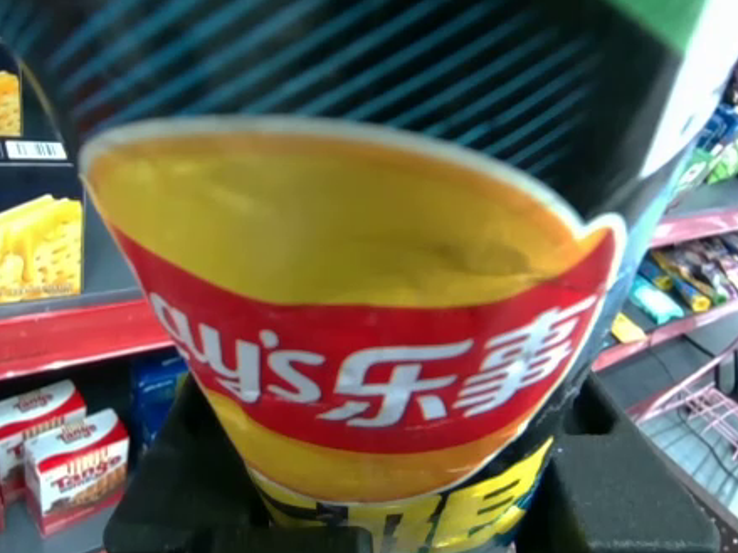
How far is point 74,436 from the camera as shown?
552 millimetres

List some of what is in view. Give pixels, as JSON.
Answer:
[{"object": "pink wire cart", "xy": [732, 424]}]

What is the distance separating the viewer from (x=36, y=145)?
1.027ft

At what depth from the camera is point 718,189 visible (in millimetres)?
1055

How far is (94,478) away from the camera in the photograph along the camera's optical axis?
0.58 meters

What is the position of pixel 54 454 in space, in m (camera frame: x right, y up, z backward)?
(-0.315, -0.179, -0.534)

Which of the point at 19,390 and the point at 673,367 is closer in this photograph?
the point at 19,390

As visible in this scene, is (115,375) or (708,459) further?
(708,459)

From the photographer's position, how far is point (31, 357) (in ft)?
1.14

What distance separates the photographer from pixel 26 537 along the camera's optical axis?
576mm

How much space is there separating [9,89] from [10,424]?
13.04 inches

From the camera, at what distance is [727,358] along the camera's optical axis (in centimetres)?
165.2

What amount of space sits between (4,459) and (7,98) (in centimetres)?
36.1

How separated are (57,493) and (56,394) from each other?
0.10 metres

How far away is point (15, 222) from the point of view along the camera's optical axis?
31.6 centimetres

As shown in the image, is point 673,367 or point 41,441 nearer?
point 41,441

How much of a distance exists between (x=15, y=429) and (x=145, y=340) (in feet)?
0.88

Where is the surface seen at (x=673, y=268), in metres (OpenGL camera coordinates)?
(0.787, 0.021, -1.478)
